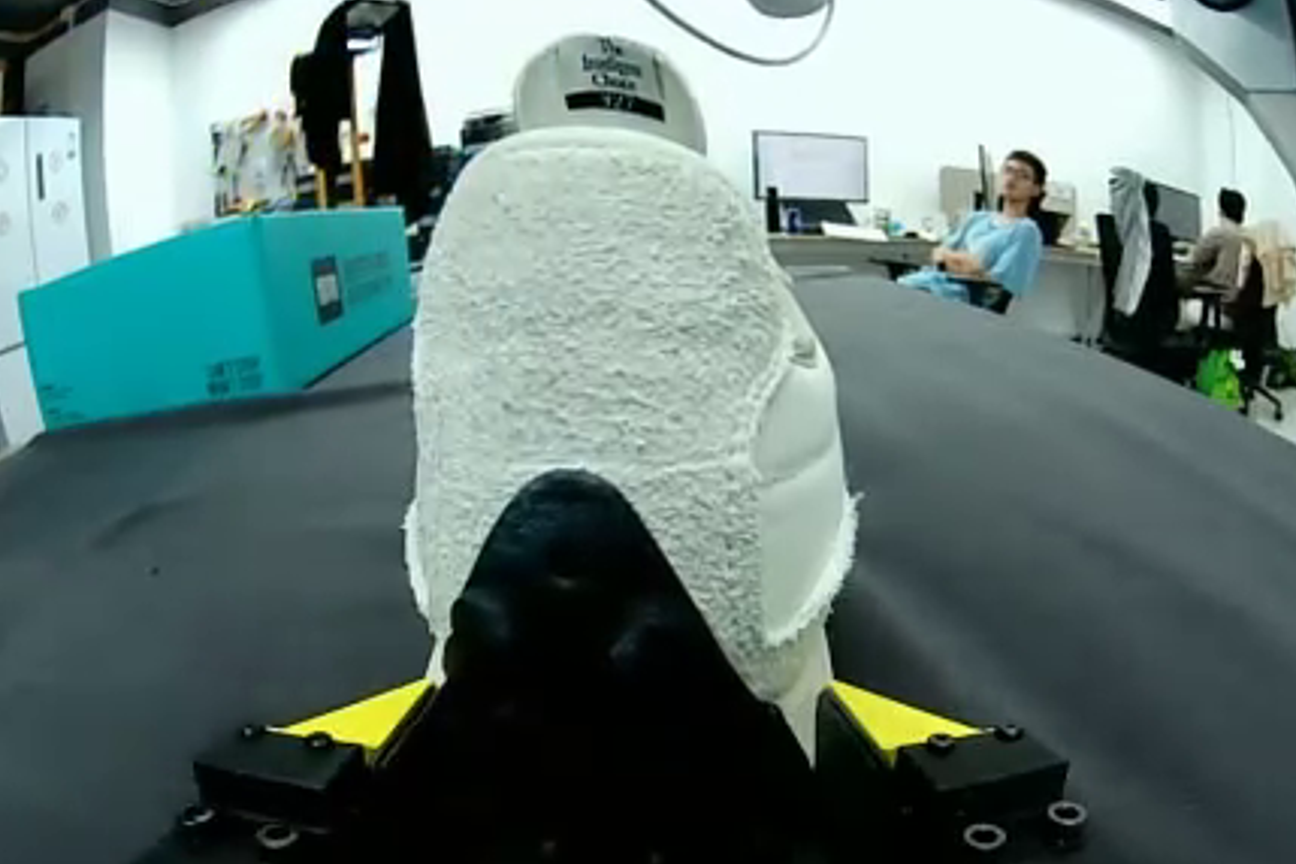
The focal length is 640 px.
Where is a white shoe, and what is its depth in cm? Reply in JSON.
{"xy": [617, 330], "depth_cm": 7.9}
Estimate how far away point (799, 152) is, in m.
2.866
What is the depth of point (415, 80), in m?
2.004
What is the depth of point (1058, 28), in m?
2.624
